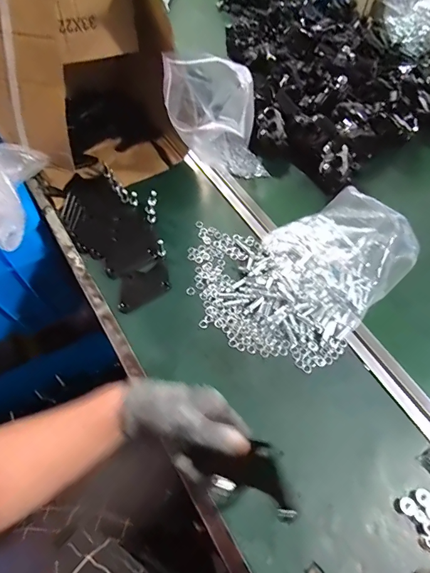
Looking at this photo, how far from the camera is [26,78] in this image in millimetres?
544

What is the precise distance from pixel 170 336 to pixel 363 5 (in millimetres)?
1064

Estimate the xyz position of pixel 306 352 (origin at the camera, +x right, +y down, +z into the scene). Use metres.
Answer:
(0.128, 0.092, 0.529)

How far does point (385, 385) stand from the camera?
0.506 meters

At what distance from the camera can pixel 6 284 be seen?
2.119 feet

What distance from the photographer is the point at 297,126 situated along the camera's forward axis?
0.720 m

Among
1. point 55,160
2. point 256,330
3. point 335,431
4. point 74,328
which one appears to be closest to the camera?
point 335,431

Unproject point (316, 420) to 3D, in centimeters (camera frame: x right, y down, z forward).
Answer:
(13.2, 17.4, 49.1)

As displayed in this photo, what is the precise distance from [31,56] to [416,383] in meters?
0.696

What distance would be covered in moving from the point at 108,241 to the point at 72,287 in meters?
0.182

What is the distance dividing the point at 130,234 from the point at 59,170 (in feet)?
0.587

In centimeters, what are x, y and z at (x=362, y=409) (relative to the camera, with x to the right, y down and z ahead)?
(19.2, 16.0, 49.2)

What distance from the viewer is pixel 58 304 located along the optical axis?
75.4cm

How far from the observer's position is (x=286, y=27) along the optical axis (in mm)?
917

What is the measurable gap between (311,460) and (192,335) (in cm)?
22.2

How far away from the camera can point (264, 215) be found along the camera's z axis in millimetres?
687

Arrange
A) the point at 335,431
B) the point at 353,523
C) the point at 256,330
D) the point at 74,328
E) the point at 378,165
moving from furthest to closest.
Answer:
1. the point at 74,328
2. the point at 378,165
3. the point at 256,330
4. the point at 335,431
5. the point at 353,523

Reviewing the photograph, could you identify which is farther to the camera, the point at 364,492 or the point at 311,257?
the point at 311,257

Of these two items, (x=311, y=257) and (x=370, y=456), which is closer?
(x=370, y=456)

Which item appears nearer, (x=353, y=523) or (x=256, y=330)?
(x=353, y=523)

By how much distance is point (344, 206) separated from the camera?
61.8 centimetres

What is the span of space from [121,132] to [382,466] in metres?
0.752

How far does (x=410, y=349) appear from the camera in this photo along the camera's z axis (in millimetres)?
561
